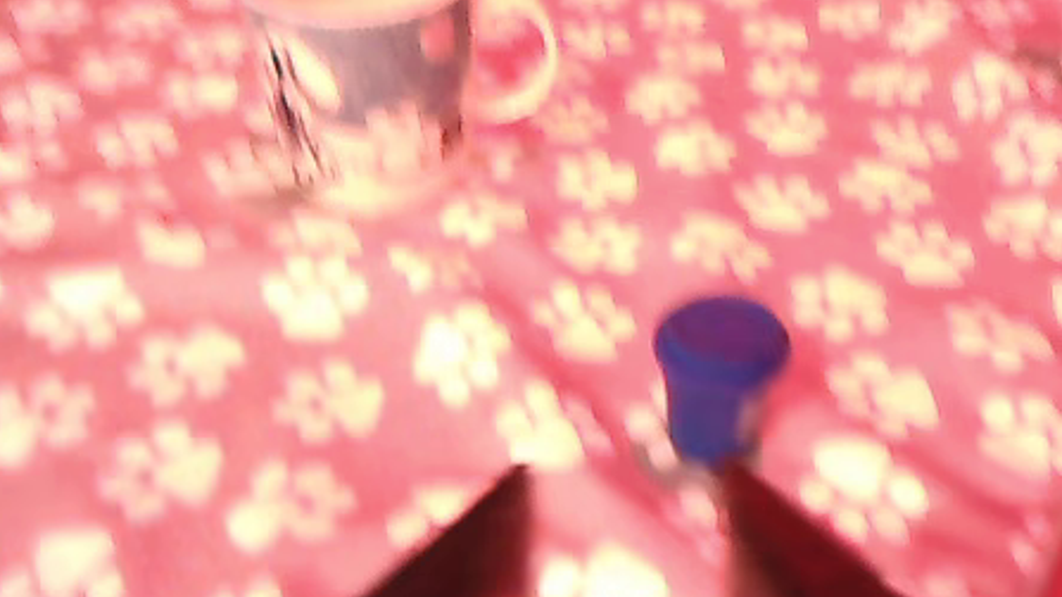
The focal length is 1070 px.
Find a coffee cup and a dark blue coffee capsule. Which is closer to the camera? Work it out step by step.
Coffee cup: pixel (364, 53), depth ≈ 34.8 cm
Dark blue coffee capsule: pixel (723, 372), depth ≈ 27.2 cm
Compare the depths: 27.2 < 34.8
Answer: dark blue coffee capsule
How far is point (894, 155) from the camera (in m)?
0.422
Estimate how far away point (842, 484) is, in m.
0.293
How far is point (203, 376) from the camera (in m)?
0.325
